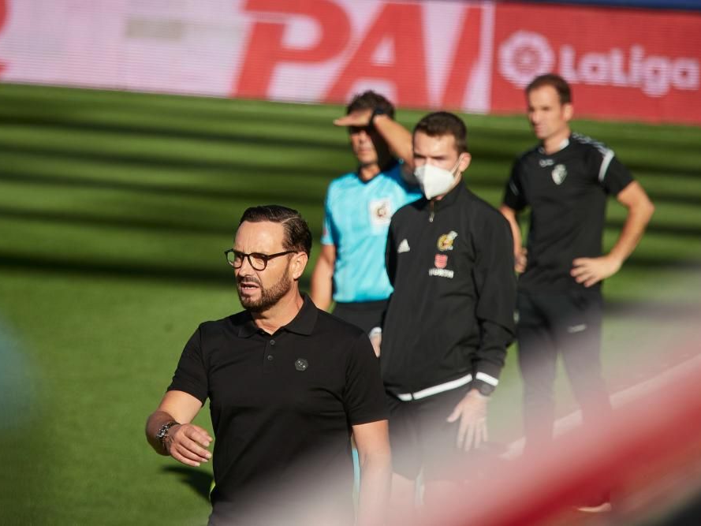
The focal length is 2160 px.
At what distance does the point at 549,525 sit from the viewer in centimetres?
237

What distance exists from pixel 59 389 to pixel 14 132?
16612 mm

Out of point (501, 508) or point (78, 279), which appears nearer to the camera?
point (501, 508)

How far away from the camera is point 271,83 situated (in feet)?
130

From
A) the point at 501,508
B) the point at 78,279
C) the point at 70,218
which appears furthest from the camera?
the point at 70,218

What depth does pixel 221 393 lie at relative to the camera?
6.79 metres

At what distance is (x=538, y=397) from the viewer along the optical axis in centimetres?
1206

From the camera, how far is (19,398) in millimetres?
14107

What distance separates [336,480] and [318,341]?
17.5 inches

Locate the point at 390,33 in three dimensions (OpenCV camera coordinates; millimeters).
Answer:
(736, -4202, 39469)

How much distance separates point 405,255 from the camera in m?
9.73

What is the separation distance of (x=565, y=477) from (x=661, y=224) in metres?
22.9

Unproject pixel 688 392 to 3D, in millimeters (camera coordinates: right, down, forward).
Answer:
(383, 147, 2444)

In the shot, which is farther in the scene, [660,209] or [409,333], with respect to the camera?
[660,209]

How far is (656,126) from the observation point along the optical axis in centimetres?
3841

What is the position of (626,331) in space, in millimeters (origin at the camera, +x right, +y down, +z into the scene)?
(2293, 570, 17908)

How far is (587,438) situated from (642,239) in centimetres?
2151

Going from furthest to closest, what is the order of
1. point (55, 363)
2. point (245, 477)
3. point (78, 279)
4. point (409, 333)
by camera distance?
point (78, 279) → point (55, 363) → point (409, 333) → point (245, 477)

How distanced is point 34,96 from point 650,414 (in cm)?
3457

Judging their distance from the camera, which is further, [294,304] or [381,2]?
[381,2]

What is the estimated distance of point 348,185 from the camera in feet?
36.9

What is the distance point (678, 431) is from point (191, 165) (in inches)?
1012

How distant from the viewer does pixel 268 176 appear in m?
27.0
